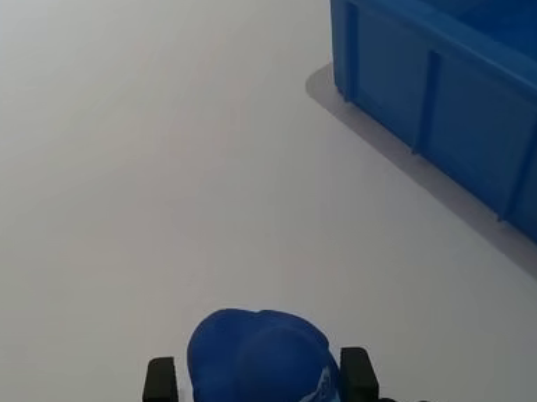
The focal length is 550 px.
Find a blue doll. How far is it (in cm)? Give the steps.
Position in the image: (265, 391)
Opposite edges: (193, 390), (338, 390)
Size in pixels = 338 - 193 = 145 px
Actual size ≈ 4.4 cm
Distance from the camera = focal length * actual size / size in pixels = 550 * 4.4 / 145 = 16.7 cm
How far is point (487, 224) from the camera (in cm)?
21.3
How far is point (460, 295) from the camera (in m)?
0.20
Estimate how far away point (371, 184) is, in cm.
23.5
